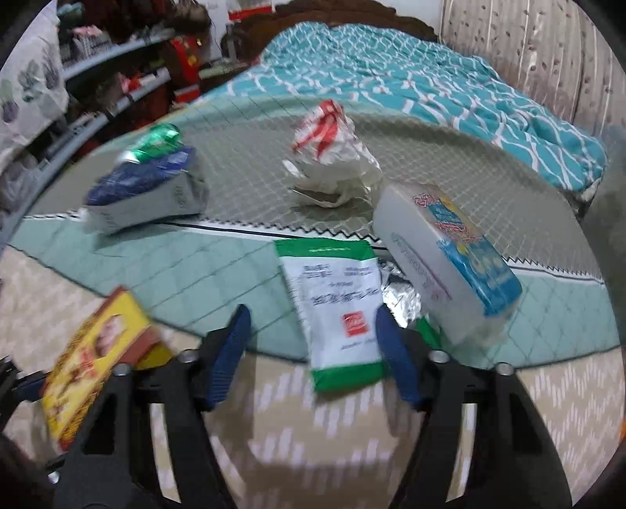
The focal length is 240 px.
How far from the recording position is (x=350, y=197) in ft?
0.589

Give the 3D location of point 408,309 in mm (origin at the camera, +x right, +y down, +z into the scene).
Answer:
(53, 32, 125)

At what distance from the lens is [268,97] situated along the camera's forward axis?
33.4 cm

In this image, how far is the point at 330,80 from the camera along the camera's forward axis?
1.930ft

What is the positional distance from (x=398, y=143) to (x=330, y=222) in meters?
0.167

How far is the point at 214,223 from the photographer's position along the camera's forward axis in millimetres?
183

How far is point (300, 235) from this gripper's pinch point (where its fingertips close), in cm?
6.6

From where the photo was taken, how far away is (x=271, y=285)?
146 millimetres

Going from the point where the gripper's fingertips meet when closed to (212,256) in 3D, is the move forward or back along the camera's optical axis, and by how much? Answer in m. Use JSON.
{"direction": "forward", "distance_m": 0.032}

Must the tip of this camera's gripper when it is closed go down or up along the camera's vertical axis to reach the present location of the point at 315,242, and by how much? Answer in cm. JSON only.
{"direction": "up", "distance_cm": 4.2}

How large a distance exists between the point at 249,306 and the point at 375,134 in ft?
0.854

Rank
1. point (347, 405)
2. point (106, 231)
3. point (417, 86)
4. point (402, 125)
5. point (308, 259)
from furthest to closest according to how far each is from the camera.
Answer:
point (417, 86)
point (402, 125)
point (106, 231)
point (308, 259)
point (347, 405)

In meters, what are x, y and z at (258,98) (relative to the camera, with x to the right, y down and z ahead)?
(-0.091, -0.257, 0.337)

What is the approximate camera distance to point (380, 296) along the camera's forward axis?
130 millimetres

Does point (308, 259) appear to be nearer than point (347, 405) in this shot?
No

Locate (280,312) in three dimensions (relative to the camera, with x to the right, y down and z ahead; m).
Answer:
(-0.019, 0.035, 0.135)

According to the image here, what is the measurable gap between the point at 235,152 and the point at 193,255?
16.0 centimetres

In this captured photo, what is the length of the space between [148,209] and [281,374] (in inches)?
6.50

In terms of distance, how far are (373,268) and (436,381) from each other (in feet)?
0.274

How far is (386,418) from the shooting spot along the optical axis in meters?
0.094

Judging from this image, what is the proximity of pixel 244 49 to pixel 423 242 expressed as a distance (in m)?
2.149

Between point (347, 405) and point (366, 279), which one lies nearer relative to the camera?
point (347, 405)

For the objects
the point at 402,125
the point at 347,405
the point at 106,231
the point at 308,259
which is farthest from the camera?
the point at 402,125

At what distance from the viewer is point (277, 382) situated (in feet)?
0.357

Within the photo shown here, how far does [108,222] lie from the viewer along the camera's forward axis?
15.9 centimetres

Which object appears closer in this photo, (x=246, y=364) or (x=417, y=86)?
(x=246, y=364)

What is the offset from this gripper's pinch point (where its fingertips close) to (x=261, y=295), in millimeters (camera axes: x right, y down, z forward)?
(-33, -10, 12)
